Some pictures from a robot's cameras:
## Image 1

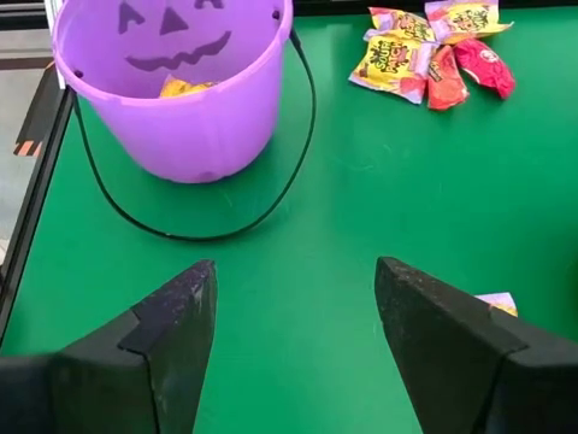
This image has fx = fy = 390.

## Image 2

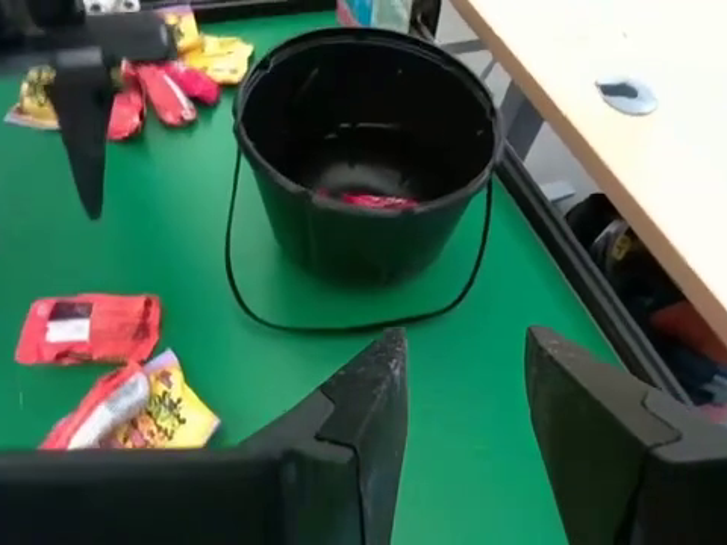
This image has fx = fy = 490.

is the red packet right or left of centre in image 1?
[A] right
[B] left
A
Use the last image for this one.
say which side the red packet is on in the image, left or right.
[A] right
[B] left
B
